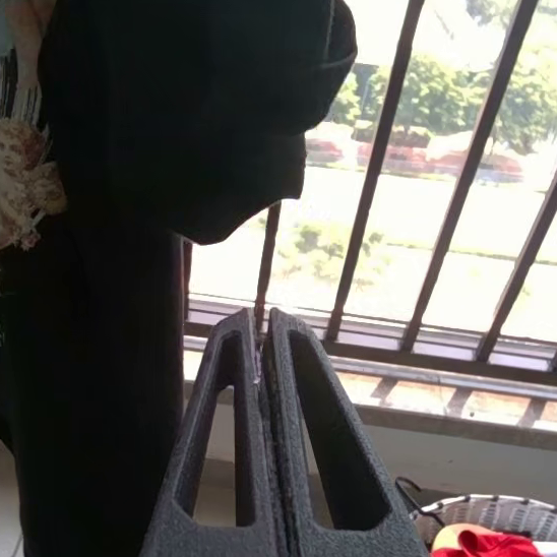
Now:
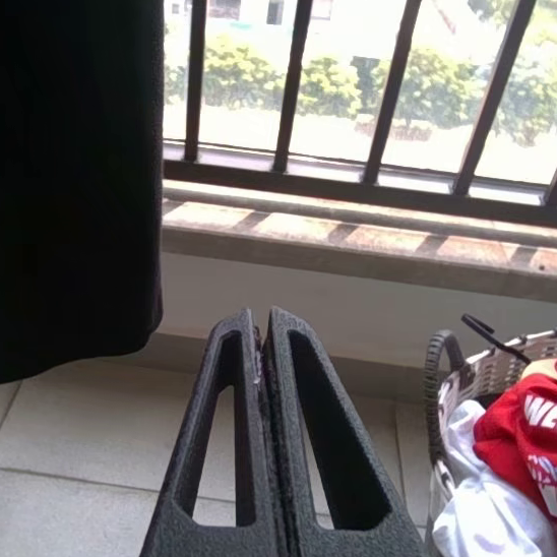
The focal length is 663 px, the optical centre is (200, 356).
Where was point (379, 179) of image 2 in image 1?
[340, 334]
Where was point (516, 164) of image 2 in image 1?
[454, 321]
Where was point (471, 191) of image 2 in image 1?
[415, 347]
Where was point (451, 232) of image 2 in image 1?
[400, 377]
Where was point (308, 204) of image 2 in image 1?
hidden
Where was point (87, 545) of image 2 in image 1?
out of view
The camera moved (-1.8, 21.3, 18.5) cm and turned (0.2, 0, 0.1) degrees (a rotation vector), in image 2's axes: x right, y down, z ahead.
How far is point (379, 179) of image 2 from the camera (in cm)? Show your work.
Match in image 1: (340, 334)
Lens distortion: small
Without the rotation = (340, 334) rotated by (-0.2, 0, -0.1) degrees = (340, 336)
Shift in y = 336 - 179 = 157 px
Pixels from centre = 336 - 356 = -20 px
Depth = (focal length * move down - pixels from centre * move ahead) / shift = (663 * 21.3 - (-20) * 18.5) / 157 = (14121.9 - (-370)) / 157 = 14491.9 / 157 = 92.3 cm
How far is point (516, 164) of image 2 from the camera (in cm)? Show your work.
Match in image 1: (454, 321)
Lens distortion: small
Without the rotation = (454, 321) rotated by (-0.2, 0, -0.1) degrees = (454, 323)
Shift in y = 323 - 164 = 159 px
Pixels from centre = 323 - 356 = -33 px
Depth = (focal length * move down - pixels from centre * move ahead) / shift = (663 * 21.3 - (-33) * 18.5) / 159 = (14121.9 - (-610.5)) / 159 = 14732.4 / 159 = 92.7 cm
